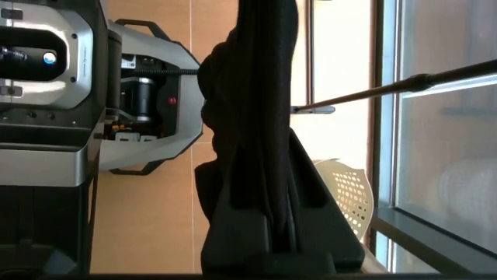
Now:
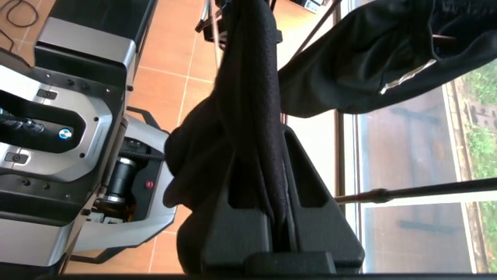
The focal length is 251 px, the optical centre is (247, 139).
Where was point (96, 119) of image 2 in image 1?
[75, 36]
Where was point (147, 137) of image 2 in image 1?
[159, 52]
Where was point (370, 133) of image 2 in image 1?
[418, 8]
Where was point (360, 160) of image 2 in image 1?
[402, 45]
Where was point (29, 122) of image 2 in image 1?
[5, 50]
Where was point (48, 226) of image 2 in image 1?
[63, 153]
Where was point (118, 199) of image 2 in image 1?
[147, 118]
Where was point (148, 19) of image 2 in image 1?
out of view
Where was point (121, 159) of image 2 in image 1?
[140, 79]
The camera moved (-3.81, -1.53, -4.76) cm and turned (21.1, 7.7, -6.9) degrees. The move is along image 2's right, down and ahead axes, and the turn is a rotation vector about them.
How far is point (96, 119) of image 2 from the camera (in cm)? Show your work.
In image 1: (75, 36)
Lens distortion: small
Without the rotation = (75, 36) rotated by (-21.1, -7.7, 6.9) degrees = (49, 107)
Disparity in x = 49 - 96 = -47 px
Pixels from centre = 49 - 247 = -198 px
Depth = (focal length × move right - pixels from centre × move ahead) / disparity = (251 × (-3.81) - (-198) × (-4.76)) / (-47) = (-956.31 - 942.48) / (-47) = -1898.79 / (-47) = 40.4 cm
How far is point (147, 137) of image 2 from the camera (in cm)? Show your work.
In image 1: (159, 52)
Lens distortion: small
Without the rotation = (159, 52) rotated by (-21.1, -7.7, 6.9) degrees = (132, 134)
Disparity in x = 132 - 147 = -15 px
Pixels from centre = 132 - 247 = -115 px
Depth = (focal length × move right - pixels from centre × move ahead) / disparity = (251 × (-3.81) - (-115) × (-4.76)) / (-15) = (-956.31 - 547.4) / (-15) = -1503.71 / (-15) = 100.2 cm
